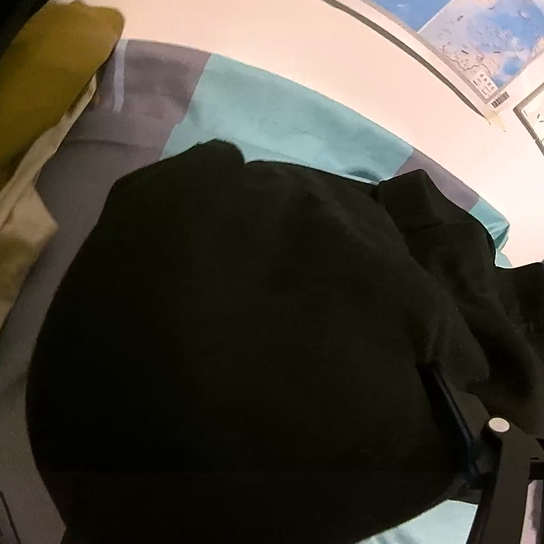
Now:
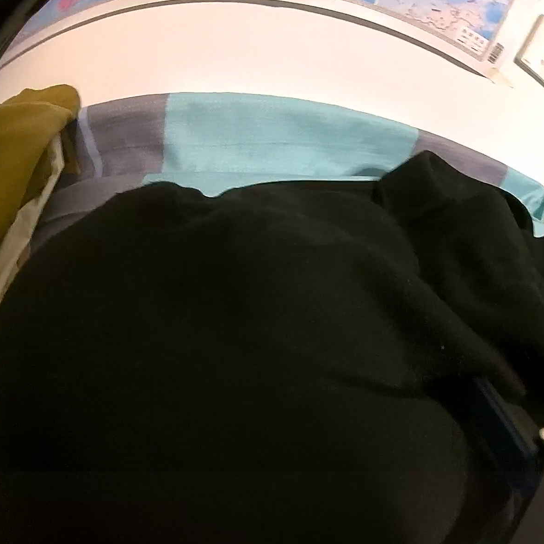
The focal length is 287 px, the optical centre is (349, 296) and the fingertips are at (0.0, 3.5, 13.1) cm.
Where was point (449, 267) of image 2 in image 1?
[436, 273]
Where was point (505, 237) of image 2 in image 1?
[482, 262]
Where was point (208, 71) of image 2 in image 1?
[256, 44]
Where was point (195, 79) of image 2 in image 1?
[237, 48]
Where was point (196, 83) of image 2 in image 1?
[237, 52]
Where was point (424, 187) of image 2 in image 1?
[420, 203]
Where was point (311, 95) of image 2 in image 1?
[336, 95]
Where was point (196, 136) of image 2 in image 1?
[225, 101]
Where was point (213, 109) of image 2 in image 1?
[249, 82]
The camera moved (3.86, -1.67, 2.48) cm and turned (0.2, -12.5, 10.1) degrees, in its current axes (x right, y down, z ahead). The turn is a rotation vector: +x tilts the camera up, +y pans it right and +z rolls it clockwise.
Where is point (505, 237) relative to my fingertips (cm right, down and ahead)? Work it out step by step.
Same point in image 1: (482, 262)
Lens distortion: too large to triangulate
Depth by eye ≈ 14.4 cm
Right of the camera ≈ 8.9 cm
Down from the camera ≈ -3.4 cm
Offset = (right, down, depth) - fingertips = (8.9, -3.4, 14.4) - (0.0, 3.5, 13.1) = (8.9, -6.9, 1.3) cm
Would the fingertips close on that exact spot? no
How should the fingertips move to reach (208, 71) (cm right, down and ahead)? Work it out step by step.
Same point in image 1: (256, 44)
Lens distortion: significant, but it mostly cancels in the depth
Corrected for the turn = (256, 44) rotated by (-0.2, 12.5, -10.1) degrees = (282, 74)
Parallax in x = 282 - 208 = 74 px
Pixels from centre = 282 - 349 = -67 px
Depth = (focal length · move right - pixels from centre · move ahead) / parallax = (287 · 3.86 - (-67) · 2.48) / 74 = (1107.82 - (-166.16)) / 74 = 1273.98 / 74 = 17.2 cm
Right of the camera ≈ -12.5 cm
Down from the camera ≈ -20.1 cm
Offset = (right, down, depth) - fingertips = (-12.5, -20.1, 17.2) - (0.0, 3.5, 13.1) = (-12.5, -23.6, 4.1) cm
Would the fingertips close on that exact spot? no
